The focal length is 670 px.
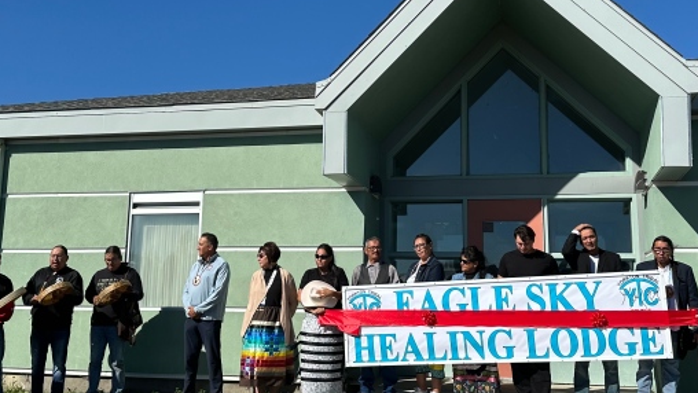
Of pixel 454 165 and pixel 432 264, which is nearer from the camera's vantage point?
pixel 432 264

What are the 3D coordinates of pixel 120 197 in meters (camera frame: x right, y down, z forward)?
(-3.19, 0.01, 9.35)

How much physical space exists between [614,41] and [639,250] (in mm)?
2667

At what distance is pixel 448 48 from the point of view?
8549mm

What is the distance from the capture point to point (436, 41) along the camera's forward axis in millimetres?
8135

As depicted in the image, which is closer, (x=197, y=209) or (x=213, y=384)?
(x=213, y=384)

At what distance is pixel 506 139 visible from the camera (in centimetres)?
890

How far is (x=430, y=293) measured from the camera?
22.6ft

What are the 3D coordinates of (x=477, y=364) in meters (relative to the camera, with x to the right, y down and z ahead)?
(1.30, 1.70, 6.73)

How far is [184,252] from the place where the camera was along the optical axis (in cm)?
911

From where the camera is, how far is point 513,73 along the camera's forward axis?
9.06m

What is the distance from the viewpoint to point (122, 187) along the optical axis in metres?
9.36

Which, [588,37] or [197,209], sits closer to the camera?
[588,37]

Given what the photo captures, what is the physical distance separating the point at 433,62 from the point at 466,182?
63.4 inches

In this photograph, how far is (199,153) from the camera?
9194mm

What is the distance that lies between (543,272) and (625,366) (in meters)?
2.44

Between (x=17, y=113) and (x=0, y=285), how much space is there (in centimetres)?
306

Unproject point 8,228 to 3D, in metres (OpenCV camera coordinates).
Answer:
(-4.91, 0.47, 9.66)

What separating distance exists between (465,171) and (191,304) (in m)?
3.93

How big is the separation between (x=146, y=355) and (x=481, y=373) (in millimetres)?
4550

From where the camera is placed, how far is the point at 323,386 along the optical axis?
7011mm
